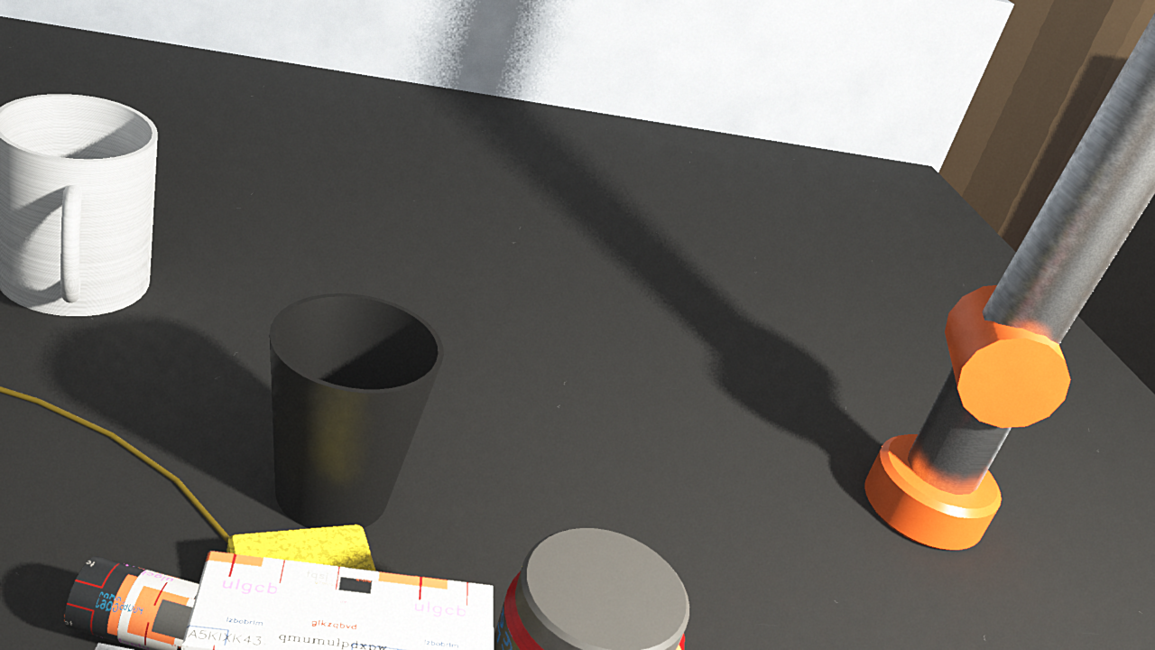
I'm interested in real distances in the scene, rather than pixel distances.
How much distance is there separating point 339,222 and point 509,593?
0.476 metres

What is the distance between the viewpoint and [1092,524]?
0.786 m

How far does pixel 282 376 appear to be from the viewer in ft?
1.809

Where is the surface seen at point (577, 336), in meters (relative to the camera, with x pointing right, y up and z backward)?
(0.000, -0.008, -0.828)

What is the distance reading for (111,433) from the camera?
0.622 m

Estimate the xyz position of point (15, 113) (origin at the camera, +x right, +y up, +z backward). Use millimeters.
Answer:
(-343, 129, -694)

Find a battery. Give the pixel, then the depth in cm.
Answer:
(130,605), 49.8 cm

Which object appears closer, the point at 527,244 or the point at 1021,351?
the point at 1021,351

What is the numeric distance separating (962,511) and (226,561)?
49.6cm

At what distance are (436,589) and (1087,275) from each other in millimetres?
438

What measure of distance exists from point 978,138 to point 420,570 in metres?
2.556

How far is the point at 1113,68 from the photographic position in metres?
2.598

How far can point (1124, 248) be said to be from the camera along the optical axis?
232.8cm

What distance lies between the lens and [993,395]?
663 mm

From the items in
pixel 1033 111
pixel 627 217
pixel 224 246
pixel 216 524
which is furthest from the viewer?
pixel 1033 111

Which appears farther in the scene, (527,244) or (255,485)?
(527,244)

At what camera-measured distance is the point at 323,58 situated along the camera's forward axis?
1.128 metres

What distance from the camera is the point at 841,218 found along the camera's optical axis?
1.134 m
